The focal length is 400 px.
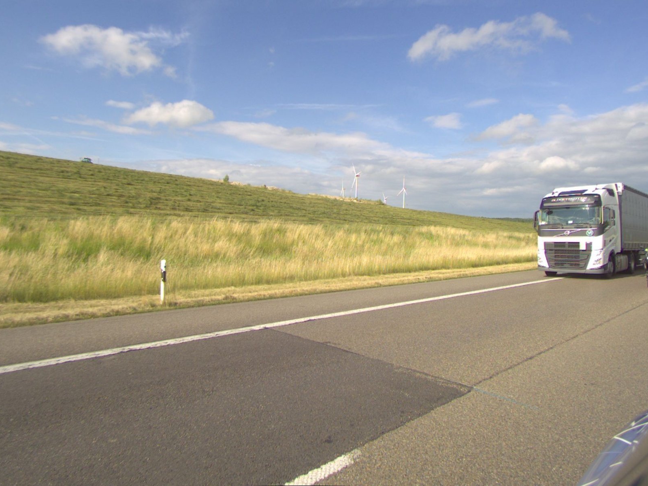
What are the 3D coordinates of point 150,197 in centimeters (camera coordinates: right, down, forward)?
(-1764, -440, 3992)

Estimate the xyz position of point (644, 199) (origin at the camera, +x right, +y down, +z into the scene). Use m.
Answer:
(15.74, -2.04, 20.63)

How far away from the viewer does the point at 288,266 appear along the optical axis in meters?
17.5

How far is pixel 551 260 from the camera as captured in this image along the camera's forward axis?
17535mm

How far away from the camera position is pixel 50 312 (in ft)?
24.7

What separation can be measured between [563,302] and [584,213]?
10.6 metres

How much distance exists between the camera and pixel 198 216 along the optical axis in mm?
34790

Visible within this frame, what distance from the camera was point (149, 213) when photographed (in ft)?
105

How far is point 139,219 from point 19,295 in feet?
64.5

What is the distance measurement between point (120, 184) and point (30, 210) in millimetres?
21459

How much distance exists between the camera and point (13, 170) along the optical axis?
138ft

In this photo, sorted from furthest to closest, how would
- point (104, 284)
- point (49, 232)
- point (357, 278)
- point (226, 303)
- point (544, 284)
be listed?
point (49, 232), point (357, 278), point (544, 284), point (104, 284), point (226, 303)

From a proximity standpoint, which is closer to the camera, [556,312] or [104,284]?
[556,312]

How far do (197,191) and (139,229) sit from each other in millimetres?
31515

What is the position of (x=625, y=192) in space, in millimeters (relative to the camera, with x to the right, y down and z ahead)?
(12998, -2085, 18084)

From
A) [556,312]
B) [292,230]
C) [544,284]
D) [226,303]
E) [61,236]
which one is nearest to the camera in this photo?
[556,312]

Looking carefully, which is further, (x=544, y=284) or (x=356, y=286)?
(x=544, y=284)

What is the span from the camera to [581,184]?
18.1m

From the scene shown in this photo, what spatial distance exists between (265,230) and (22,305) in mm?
21927

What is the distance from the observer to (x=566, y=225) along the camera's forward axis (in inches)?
671

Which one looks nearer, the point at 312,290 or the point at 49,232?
the point at 312,290

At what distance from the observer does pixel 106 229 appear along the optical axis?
19454 mm

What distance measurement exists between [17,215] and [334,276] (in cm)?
2000
